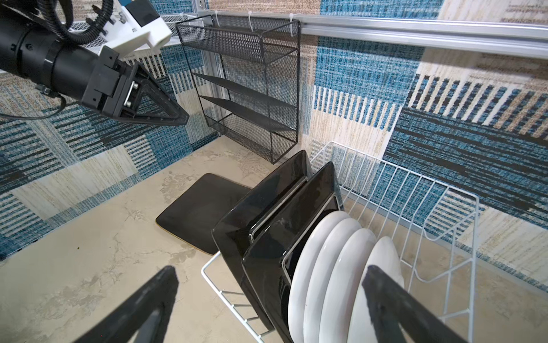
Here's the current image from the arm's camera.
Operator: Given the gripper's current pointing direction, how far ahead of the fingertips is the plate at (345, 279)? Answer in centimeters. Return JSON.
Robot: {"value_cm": 9.1}
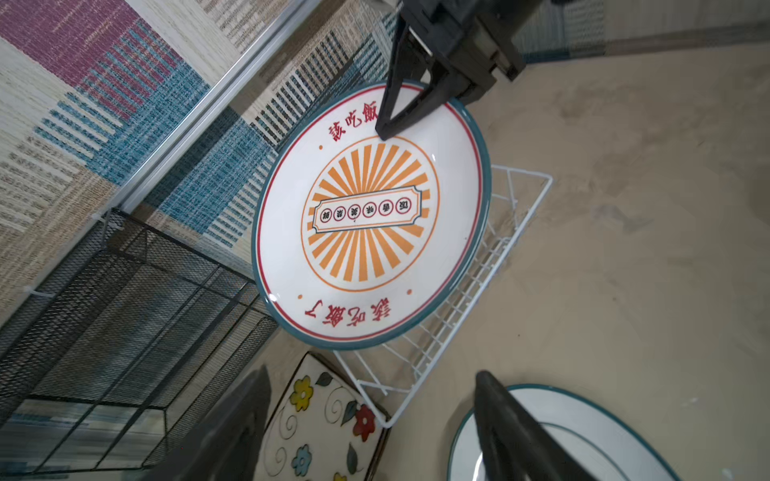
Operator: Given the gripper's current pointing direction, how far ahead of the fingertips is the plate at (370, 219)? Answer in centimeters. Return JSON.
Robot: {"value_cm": 12.6}
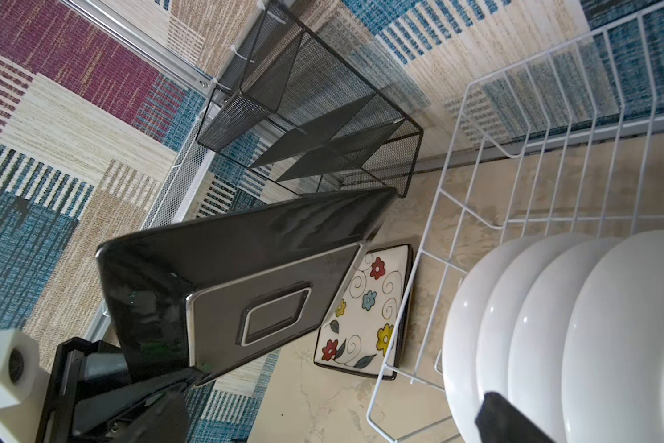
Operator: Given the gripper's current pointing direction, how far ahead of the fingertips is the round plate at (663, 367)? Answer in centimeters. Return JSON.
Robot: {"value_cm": 6.1}
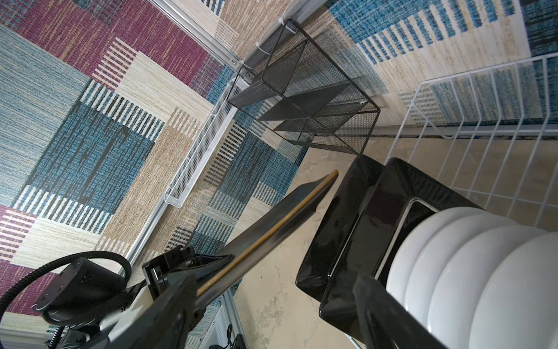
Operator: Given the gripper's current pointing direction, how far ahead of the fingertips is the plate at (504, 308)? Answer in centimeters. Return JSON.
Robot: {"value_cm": 3.6}
